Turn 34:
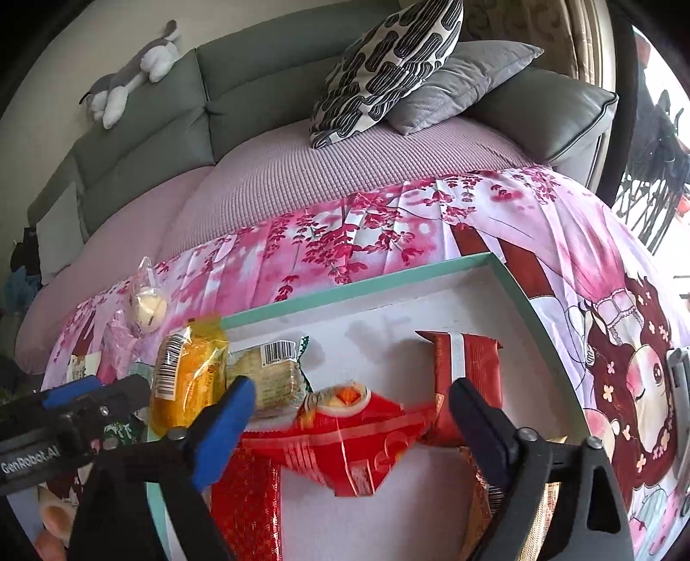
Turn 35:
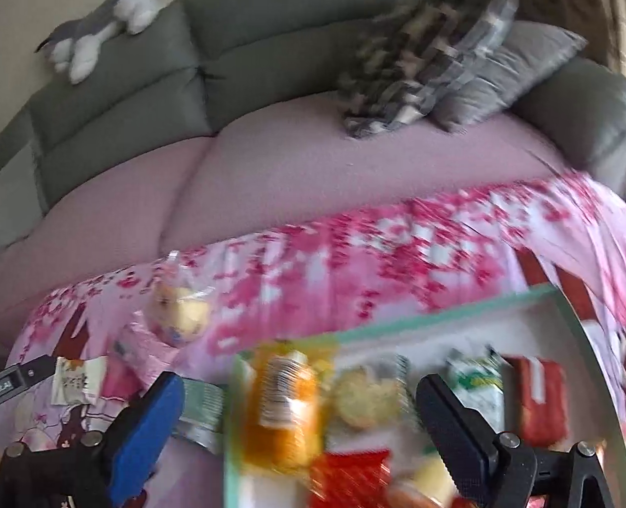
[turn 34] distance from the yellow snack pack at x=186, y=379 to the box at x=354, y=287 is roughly 13.5 cm
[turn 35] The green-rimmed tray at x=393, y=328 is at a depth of 23.0 cm.
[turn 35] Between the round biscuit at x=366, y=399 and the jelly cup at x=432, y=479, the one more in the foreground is the jelly cup.
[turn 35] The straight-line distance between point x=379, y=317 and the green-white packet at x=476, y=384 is 10.9 cm.
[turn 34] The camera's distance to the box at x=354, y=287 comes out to 19.3 cm.
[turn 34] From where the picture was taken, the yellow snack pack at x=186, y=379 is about 14.2 cm away.
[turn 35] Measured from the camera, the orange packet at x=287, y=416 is 16.6 cm away.
